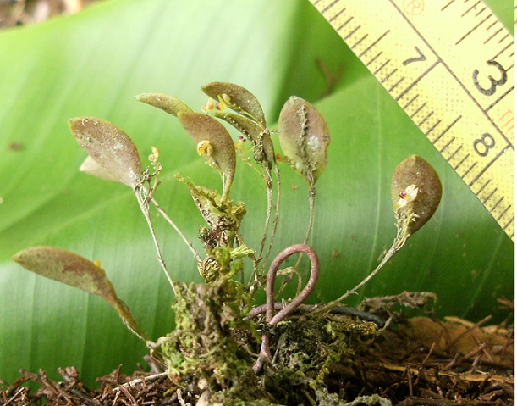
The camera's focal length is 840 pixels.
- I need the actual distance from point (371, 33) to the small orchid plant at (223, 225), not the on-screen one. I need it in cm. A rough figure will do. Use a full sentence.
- As the crow flies, point (371, 33) to the small orchid plant at (223, 225) is 2 cm.
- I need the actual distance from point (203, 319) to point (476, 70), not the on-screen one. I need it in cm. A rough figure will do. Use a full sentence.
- As the crow flies, point (203, 319) to point (476, 70) is 3 cm.
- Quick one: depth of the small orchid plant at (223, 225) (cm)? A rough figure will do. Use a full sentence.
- Looking through the camera, the small orchid plant at (223, 225) is about 7 cm away.
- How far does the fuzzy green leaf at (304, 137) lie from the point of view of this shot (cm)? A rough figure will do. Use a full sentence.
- The estimated depth of the fuzzy green leaf at (304, 137) from the camera is 8 cm.
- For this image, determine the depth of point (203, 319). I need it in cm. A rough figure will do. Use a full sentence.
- Measured from the camera, point (203, 319) is 6 cm away.
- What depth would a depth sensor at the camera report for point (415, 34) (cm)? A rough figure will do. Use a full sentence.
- Point (415, 34) has a depth from the camera of 7 cm.
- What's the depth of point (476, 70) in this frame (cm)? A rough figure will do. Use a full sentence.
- Relative to the camera, point (476, 70) sits at a depth of 7 cm.
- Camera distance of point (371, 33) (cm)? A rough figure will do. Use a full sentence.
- The distance between the camera and point (371, 33) comes out to 7 cm.
